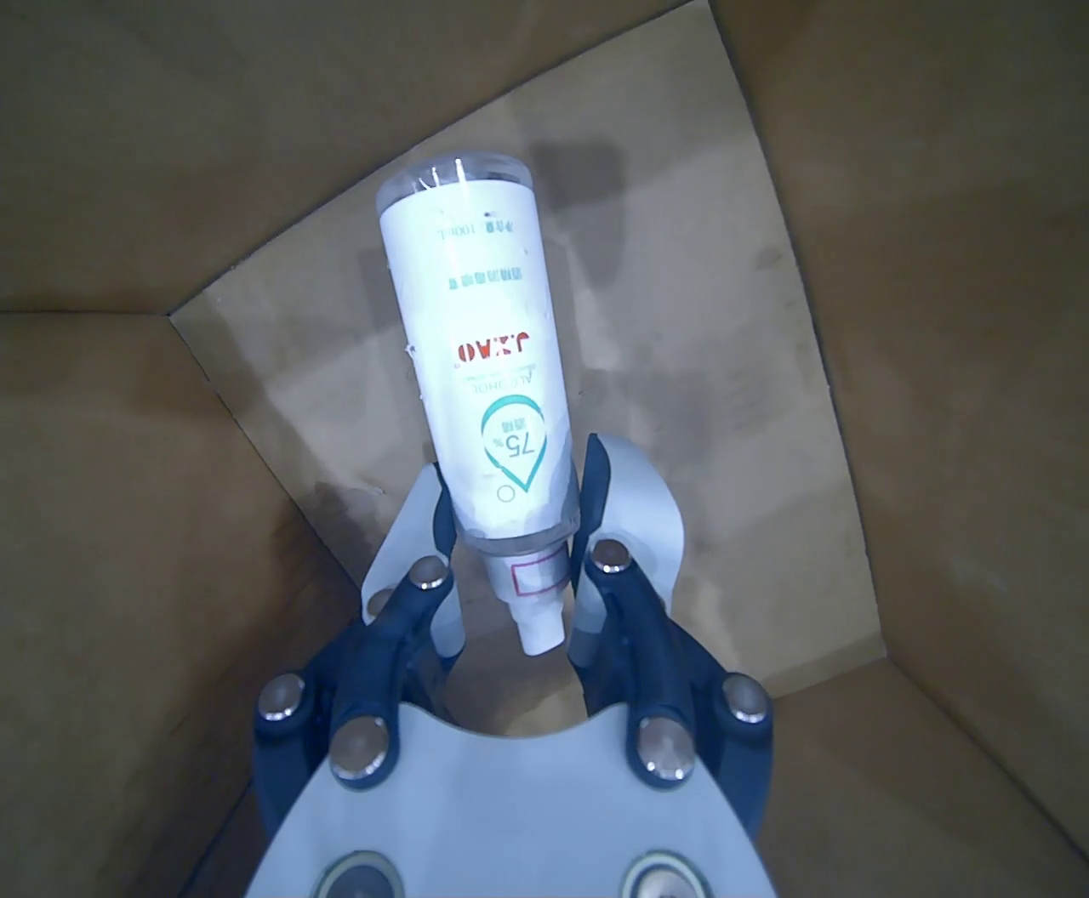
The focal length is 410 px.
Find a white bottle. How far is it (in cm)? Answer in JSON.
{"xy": [459, 223], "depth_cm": 8.1}
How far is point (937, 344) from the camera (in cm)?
9.5
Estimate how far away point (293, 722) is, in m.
0.065
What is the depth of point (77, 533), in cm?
9.8
